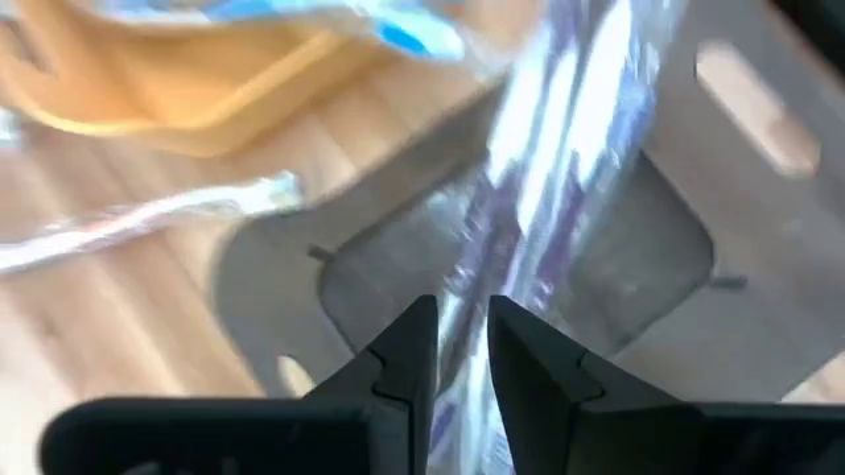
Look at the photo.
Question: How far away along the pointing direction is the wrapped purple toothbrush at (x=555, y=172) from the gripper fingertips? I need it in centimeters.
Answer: 5.9 cm

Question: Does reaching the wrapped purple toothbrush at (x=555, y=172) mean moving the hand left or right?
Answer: right

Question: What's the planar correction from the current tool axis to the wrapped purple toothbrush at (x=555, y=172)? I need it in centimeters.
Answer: right by 3.7 cm, then up by 2.4 cm

